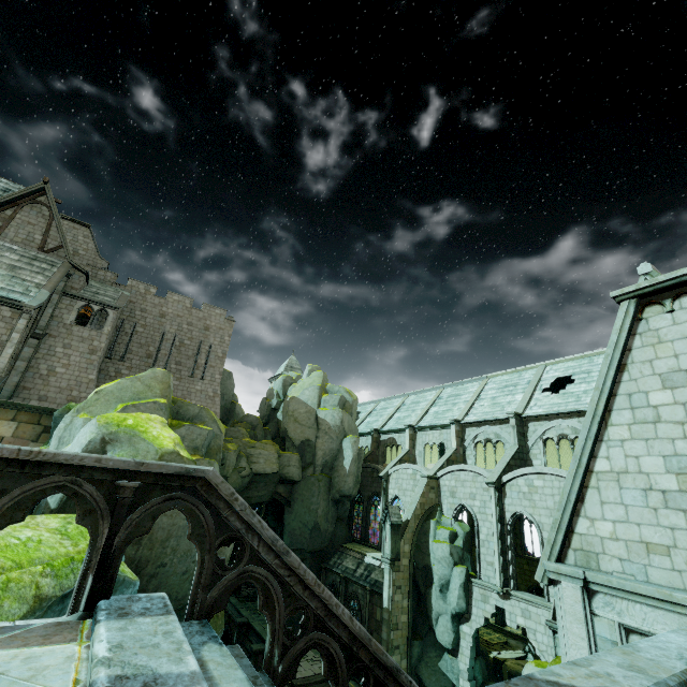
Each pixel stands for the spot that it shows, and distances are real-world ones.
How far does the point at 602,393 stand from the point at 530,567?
3708 centimetres

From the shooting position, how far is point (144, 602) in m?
2.98

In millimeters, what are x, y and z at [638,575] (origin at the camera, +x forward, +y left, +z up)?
(6719, -5763, -4546)

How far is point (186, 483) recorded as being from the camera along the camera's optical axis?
3.48 metres

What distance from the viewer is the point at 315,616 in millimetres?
3854

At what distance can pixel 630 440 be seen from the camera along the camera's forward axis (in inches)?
292

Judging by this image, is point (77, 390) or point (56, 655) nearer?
point (56, 655)

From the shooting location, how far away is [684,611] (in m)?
5.89

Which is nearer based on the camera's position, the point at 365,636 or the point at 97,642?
the point at 97,642

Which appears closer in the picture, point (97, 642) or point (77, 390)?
point (97, 642)

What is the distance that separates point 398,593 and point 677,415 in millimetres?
23022

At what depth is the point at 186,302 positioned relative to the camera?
1283 inches

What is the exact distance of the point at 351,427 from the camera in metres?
35.5

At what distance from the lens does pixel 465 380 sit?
126 feet

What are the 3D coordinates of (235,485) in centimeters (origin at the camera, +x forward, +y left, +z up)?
(2784, 874, -1153)

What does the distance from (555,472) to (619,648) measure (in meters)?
21.3

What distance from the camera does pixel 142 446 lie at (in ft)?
36.8

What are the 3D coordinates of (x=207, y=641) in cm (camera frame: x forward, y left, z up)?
(284, 112, -246)

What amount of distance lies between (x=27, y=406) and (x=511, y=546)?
3029 cm

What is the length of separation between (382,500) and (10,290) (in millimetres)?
32237

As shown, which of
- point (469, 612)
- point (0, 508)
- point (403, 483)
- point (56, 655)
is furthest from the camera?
point (403, 483)

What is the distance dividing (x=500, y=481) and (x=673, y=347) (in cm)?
1927

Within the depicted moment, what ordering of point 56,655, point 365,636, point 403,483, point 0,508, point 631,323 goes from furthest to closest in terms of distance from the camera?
1. point 403,483
2. point 631,323
3. point 365,636
4. point 0,508
5. point 56,655
